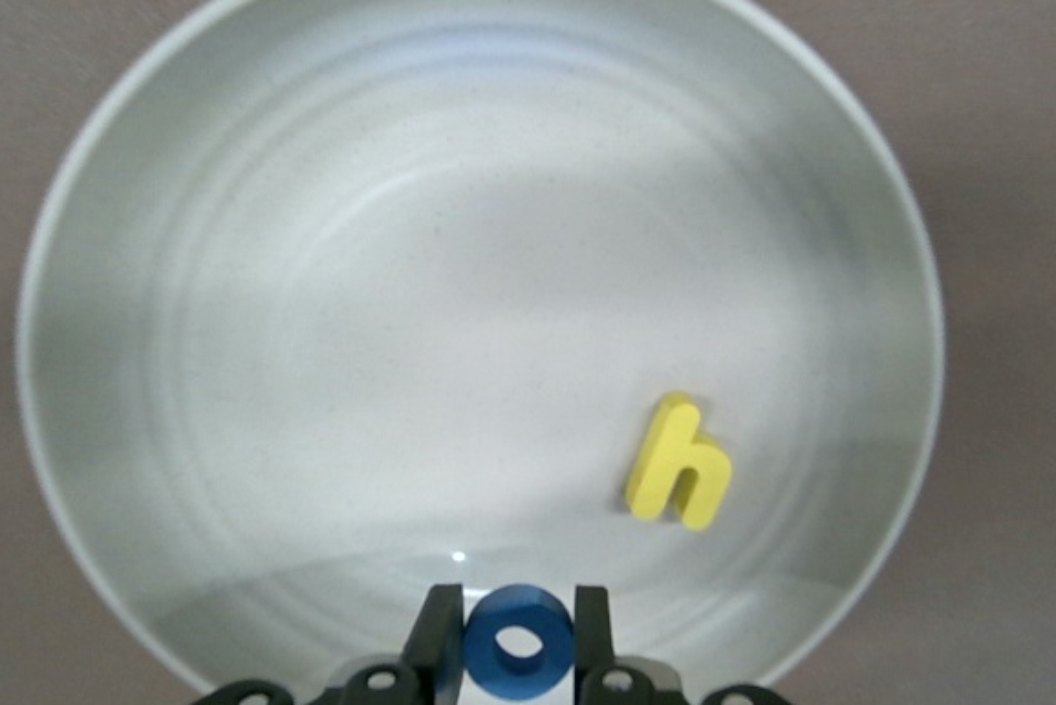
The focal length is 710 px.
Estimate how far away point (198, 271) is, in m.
0.155
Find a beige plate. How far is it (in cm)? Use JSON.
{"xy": [344, 295], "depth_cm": 16.3}
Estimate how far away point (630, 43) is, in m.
0.141
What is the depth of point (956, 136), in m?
0.166
